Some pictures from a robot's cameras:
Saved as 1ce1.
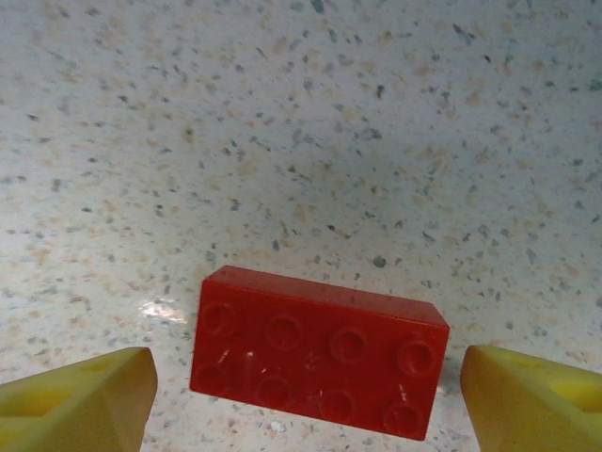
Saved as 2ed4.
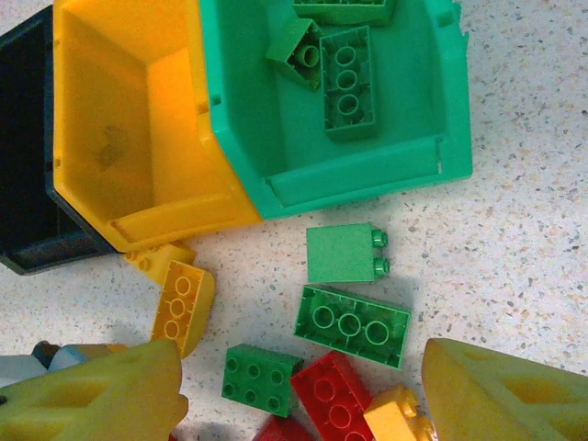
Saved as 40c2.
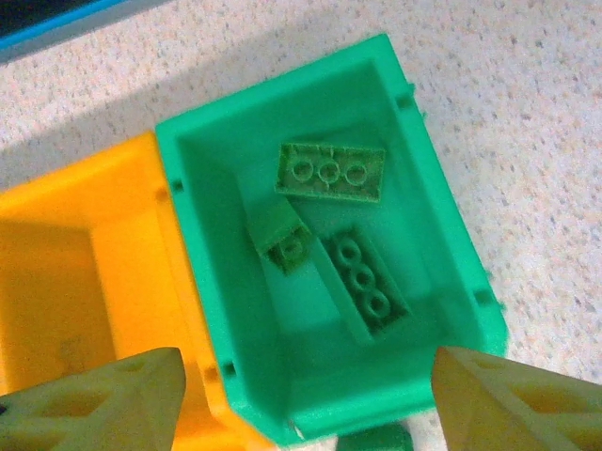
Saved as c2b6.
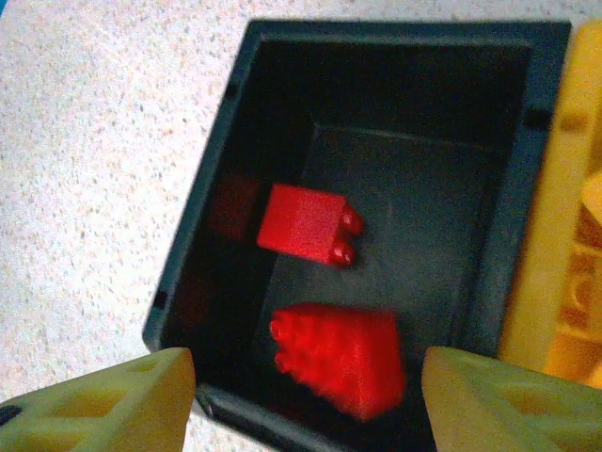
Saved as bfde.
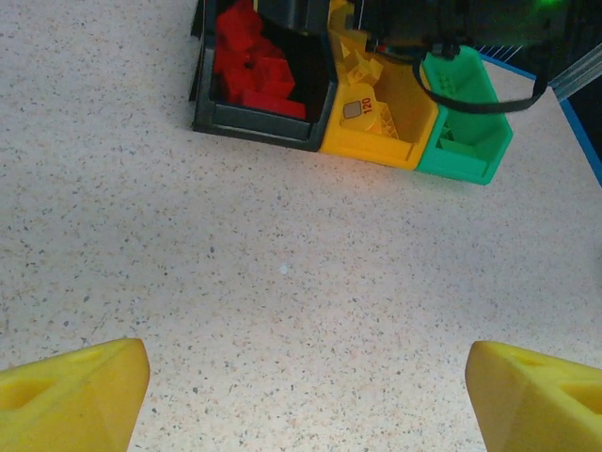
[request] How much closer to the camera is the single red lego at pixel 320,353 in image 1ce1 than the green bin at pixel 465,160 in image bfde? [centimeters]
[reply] 33.7 cm
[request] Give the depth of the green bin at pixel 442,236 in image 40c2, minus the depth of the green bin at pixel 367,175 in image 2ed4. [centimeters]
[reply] -4.1 cm
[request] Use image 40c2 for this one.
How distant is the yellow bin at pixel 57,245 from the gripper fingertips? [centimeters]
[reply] about 22.0 cm
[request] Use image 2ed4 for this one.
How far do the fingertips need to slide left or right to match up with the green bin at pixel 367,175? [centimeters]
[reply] 3.7 cm to the right
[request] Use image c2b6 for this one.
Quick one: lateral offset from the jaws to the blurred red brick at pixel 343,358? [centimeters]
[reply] 1.4 cm to the right
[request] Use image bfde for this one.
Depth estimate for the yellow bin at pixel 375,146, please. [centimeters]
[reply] about 37.7 cm
